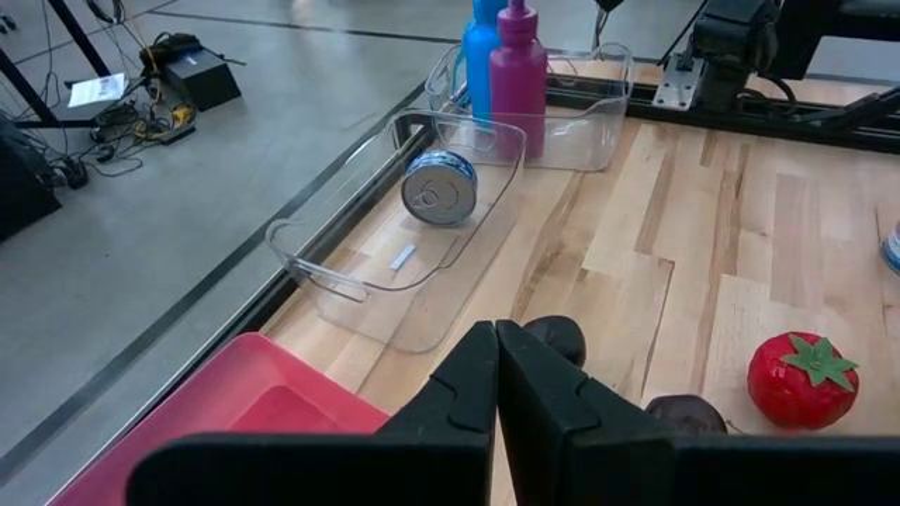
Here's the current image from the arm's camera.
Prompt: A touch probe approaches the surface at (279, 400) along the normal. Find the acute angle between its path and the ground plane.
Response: 83°

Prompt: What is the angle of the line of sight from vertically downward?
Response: 46°

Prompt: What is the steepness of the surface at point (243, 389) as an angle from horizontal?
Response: 72°

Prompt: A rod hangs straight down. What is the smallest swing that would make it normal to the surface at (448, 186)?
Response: 86°

